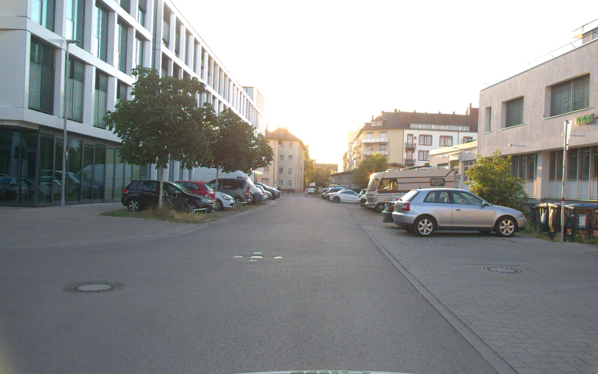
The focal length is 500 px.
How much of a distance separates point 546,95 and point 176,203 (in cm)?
2123

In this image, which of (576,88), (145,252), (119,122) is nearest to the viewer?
(145,252)

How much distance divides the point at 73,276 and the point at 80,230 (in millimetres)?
7555

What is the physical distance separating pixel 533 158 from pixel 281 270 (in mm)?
26829

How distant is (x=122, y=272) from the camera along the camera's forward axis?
27.6 ft

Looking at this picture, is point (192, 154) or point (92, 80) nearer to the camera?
point (192, 154)

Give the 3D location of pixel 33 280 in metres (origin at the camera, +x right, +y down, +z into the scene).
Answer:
(-3.96, 1.34, 7.35)

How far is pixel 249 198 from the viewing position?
33.2 m

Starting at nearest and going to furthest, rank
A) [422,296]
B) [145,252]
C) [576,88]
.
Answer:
1. [422,296]
2. [145,252]
3. [576,88]

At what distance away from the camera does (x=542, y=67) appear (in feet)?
94.9

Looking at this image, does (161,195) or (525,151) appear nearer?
(161,195)

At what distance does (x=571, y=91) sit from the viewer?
1050 inches

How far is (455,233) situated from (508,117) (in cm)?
2080

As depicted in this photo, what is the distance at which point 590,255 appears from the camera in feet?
38.2

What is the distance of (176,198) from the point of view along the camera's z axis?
21279 mm

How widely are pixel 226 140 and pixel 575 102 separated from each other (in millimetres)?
19043

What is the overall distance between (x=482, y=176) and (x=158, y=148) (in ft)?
44.3

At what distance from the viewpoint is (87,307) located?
6.10 meters

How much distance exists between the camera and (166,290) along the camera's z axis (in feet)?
23.2

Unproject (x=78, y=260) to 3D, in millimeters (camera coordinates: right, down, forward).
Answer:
(-4302, 1384, 9579)

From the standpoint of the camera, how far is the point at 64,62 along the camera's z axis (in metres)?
22.6

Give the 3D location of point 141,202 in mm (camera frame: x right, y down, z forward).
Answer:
(-7320, 794, 22635)

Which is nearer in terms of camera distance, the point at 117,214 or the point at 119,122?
the point at 117,214
